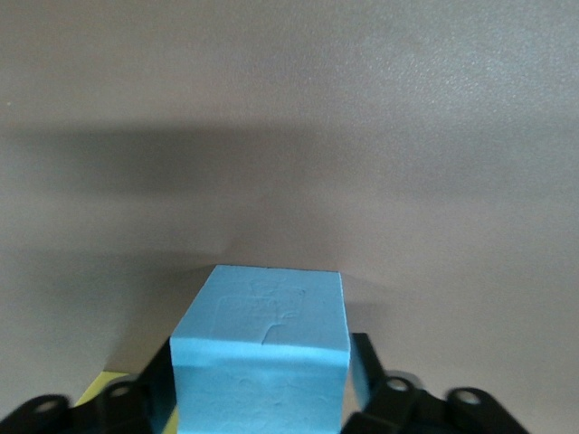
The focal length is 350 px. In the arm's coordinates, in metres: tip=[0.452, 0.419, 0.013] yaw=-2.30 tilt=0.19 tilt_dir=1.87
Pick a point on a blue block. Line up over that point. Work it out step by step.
Blue block: pixel (263, 357)
Going straight down, the gripper lands at: (268, 345)
Error right in the image: about 0.006 m
Error up in the image: about 0.027 m, after correcting for the viewing angle (in raw pixels, the point is below the landing spot)
Image right, in the arm's axes = (cos(yaw), sin(yaw)) = (cos(-2.30), sin(-2.30)) = (-0.666, -0.746)
Image up, in the arm's axes = (-sin(yaw), cos(yaw)) = (0.746, -0.666)
Move = error right * image right + error up * image up = 0.006 * (-0.666, -0.746) + 0.027 * (0.746, -0.666) = (0.016, -0.022) m
New position = tip + move = (0.452, 0.419) + (0.016, -0.022) = (0.468, 0.397) m
Length of the move = sqrt(0.016^2 + (-0.022)^2) = 0.027 m
Already lined up (within 0.02 m)? 0.027 >= 0.02, so no
